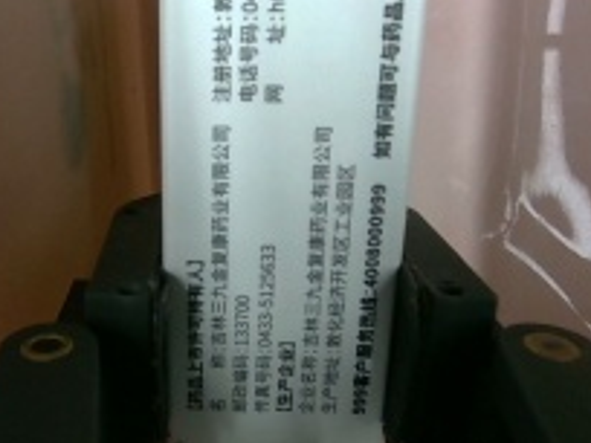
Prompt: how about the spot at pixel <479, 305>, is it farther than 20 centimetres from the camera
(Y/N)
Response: N

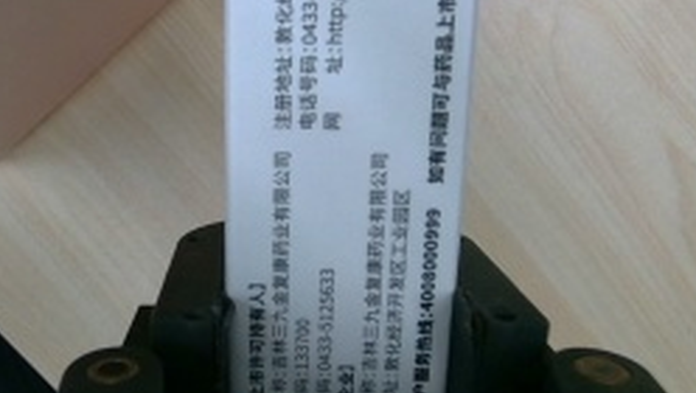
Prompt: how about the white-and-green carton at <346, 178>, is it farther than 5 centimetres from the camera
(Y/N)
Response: Y

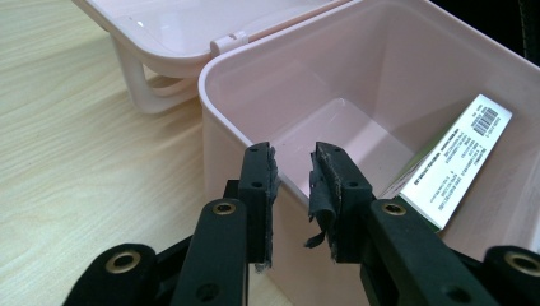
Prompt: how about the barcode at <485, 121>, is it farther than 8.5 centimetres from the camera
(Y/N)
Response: Y

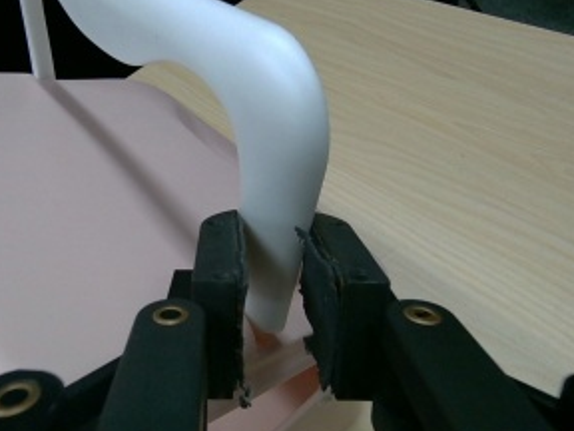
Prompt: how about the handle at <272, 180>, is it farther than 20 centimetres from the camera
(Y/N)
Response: N

